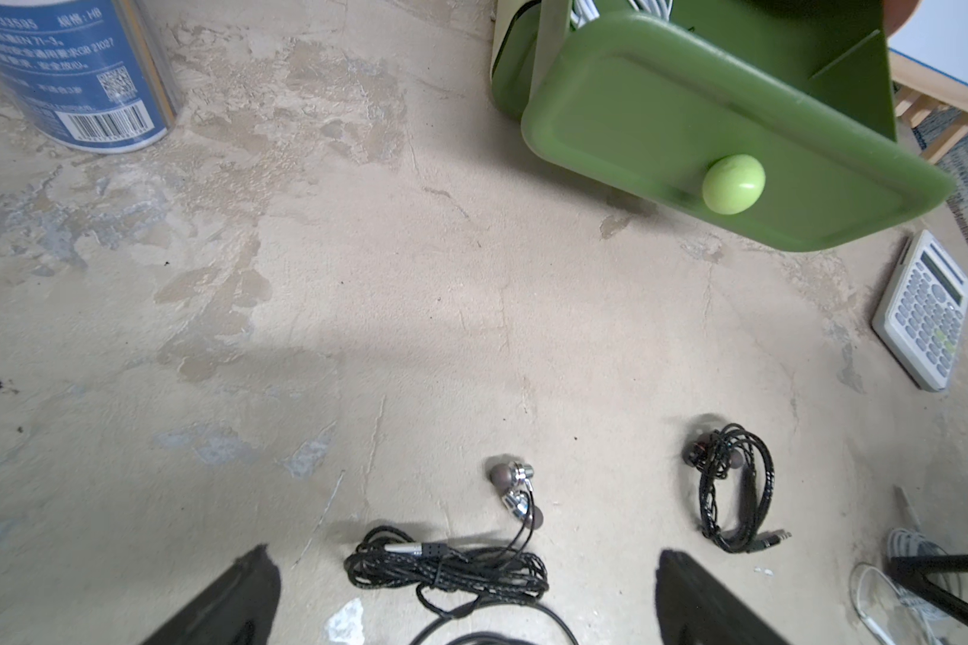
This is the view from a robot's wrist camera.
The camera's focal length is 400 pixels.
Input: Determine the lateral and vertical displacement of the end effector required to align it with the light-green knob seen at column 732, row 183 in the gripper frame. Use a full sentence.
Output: In the gripper's frame, pointing the fingers straight at the light-green knob seen at column 732, row 183 calls for a shift of 4.4in to the right and 2.7in up.
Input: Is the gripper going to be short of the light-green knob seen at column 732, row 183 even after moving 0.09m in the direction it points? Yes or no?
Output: Yes
